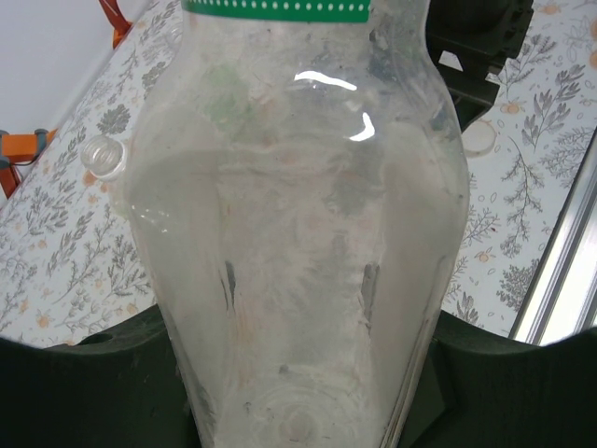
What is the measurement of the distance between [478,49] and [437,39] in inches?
1.17

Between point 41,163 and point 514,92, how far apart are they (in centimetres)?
68.9

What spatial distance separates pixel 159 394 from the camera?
71 mm

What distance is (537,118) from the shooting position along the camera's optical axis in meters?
0.382

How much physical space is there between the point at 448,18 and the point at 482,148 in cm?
16.0

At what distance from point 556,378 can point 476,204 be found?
36.6 centimetres

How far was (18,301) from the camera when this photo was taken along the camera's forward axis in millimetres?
511

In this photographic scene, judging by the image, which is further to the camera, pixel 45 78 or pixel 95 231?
pixel 45 78

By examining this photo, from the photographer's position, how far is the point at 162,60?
591 millimetres

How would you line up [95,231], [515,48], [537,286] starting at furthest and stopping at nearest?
[95,231] → [537,286] → [515,48]

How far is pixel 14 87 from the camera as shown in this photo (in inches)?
22.44

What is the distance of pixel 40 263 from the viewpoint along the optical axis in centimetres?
52.1

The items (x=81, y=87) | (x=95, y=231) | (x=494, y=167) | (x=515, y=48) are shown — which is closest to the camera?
(x=515, y=48)

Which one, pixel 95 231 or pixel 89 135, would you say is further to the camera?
pixel 89 135

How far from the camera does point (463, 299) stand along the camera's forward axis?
0.345 metres

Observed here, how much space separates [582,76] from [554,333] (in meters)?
0.272

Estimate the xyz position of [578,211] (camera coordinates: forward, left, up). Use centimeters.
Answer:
(34.2, -26.8, 1.3)

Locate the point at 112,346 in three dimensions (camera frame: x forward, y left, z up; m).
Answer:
(0.067, 0.034, -0.022)

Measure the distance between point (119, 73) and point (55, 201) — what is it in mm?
239

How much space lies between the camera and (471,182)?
14.92 inches

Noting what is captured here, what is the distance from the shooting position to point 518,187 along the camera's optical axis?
36.5cm

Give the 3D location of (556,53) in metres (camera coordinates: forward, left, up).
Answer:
(0.399, -0.288, 0.189)
